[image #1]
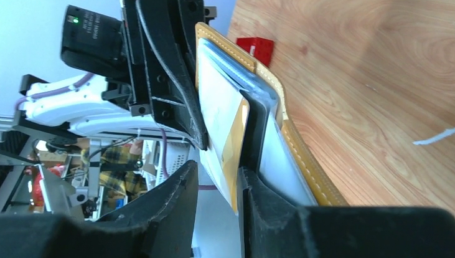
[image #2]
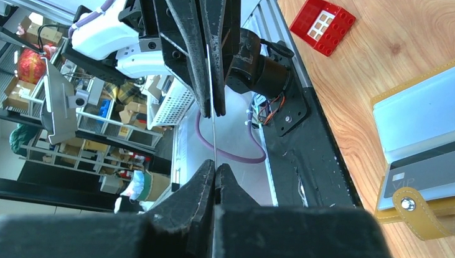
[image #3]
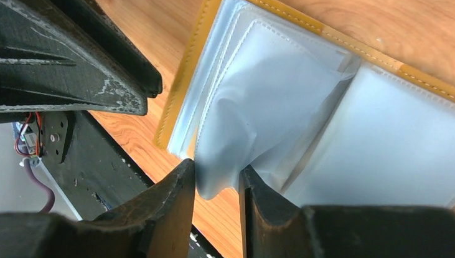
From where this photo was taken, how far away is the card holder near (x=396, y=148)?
116 mm

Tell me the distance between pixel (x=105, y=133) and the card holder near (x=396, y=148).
247 mm

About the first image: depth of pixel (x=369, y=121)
258 mm

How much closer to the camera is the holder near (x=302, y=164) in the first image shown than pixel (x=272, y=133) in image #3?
30 mm

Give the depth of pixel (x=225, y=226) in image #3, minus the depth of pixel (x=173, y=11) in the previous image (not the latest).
41 mm

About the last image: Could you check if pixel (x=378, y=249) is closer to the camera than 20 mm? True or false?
false

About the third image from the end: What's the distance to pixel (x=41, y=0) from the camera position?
586 mm

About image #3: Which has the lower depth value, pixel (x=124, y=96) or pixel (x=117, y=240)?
pixel (x=117, y=240)

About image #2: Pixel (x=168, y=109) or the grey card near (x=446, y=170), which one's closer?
the grey card near (x=446, y=170)

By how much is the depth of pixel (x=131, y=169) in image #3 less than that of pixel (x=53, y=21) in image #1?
366 mm

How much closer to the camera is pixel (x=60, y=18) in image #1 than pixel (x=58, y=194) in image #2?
3226 mm

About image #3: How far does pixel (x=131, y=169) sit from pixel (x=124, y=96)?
142 mm

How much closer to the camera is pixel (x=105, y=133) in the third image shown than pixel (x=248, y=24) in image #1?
291 mm

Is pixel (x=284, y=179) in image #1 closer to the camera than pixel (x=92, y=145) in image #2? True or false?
true

